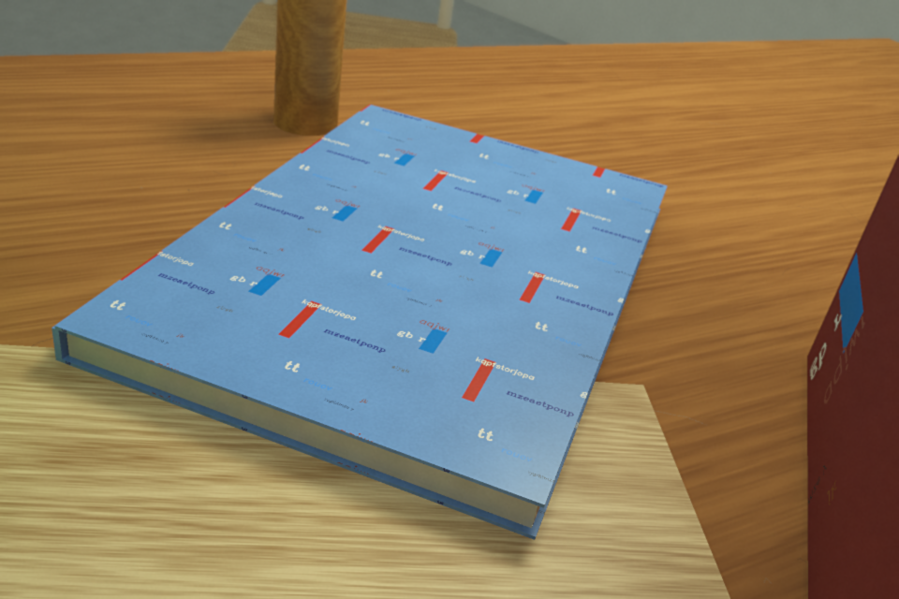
Hey, which is nearer the camera, the book at (391, 310) or the spot at pixel (573, 190)? Answer in a sentence.
Of the book at (391, 310) and the spot at pixel (573, 190), the shallower in depth is the book at (391, 310).
What's the as-the-crow-flies distance from the book at (391, 310) to the spot at pixel (367, 596)? Answer in a sentence.
The vector from the book at (391, 310) to the spot at pixel (367, 596) has a length of 87 mm.
Which is more close to camera, the spot at pixel (367, 596) or the spot at pixel (500, 152)? Answer in a sentence.
Of the spot at pixel (367, 596) and the spot at pixel (500, 152), nearest the camera position is the spot at pixel (367, 596).
